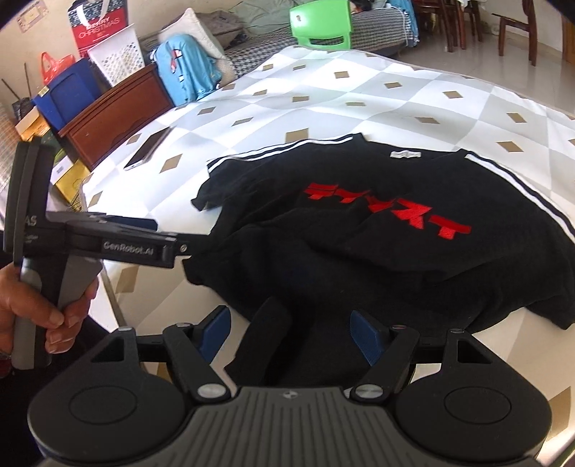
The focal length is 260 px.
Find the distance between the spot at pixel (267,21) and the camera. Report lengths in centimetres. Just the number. 112.3
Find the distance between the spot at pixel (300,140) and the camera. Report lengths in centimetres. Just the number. 41.5
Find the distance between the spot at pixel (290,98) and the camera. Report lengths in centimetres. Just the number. 62.9
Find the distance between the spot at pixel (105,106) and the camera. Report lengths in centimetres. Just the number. 76.0
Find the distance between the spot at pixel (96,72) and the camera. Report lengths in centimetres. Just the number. 68.0
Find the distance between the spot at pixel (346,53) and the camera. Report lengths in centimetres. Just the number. 72.3
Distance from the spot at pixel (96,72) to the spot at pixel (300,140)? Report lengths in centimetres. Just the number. 99.0
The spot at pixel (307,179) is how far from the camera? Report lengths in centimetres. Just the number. 35.2
